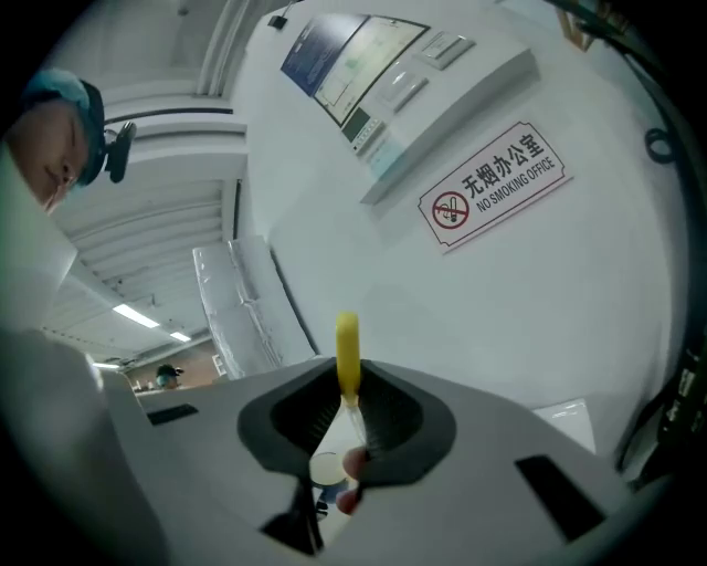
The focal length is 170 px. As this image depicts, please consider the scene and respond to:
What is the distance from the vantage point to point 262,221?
88.1 centimetres

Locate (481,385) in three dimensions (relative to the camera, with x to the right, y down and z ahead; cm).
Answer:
(26.7, 22.2, 26.4)

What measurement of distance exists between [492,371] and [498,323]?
10.8 centimetres

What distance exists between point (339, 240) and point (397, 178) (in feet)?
0.753

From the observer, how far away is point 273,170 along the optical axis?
2.197 feet

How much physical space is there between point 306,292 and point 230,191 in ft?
4.361

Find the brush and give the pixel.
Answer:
(348, 353)

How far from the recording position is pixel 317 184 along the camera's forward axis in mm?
477

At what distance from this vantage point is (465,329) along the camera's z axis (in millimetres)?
278

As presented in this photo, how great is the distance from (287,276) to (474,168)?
2.563 ft

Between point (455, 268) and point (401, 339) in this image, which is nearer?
point (455, 268)

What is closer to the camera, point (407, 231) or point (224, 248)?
point (407, 231)

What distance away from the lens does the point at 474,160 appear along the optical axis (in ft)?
0.662

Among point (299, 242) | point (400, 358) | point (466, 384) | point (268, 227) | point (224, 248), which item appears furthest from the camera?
point (268, 227)

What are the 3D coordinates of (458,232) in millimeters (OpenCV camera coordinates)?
(181, -81, 255)

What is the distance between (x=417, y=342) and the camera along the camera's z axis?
14.26 inches

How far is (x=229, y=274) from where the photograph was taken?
65.0 cm

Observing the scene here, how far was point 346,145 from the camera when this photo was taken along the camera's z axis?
312mm
